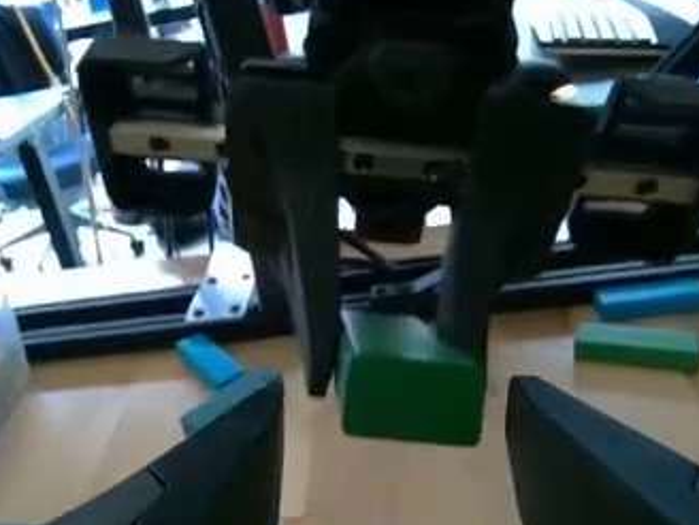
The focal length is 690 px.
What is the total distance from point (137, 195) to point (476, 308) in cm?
12.3

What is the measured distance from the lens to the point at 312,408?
1.510ft

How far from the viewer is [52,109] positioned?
7.054ft

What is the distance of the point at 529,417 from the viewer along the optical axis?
92mm

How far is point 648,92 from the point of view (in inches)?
7.49

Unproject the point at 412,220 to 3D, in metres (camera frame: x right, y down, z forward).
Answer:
(0.020, -0.013, 0.230)

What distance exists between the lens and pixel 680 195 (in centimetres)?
20.7

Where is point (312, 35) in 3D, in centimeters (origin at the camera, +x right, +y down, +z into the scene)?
(-1.1, -6.5, 20.0)

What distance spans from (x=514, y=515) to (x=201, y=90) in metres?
0.271

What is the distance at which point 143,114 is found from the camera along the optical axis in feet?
0.690

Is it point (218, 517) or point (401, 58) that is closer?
point (218, 517)

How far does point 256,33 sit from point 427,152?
1.031 feet

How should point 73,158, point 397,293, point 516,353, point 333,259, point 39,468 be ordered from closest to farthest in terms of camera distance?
point 333,259 < point 39,468 < point 516,353 < point 397,293 < point 73,158

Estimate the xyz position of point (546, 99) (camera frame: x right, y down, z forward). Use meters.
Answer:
(0.049, -0.040, 0.177)

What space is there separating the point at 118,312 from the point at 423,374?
20.30 inches

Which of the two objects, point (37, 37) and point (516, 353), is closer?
point (516, 353)

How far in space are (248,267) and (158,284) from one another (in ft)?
0.326

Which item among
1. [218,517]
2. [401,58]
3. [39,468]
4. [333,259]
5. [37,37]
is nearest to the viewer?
[218,517]

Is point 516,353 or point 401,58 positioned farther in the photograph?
point 516,353

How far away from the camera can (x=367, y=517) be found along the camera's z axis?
1.213ft

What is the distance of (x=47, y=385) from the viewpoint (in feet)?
1.732

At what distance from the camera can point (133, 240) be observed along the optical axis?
3043 millimetres

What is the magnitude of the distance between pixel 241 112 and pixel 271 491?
117mm
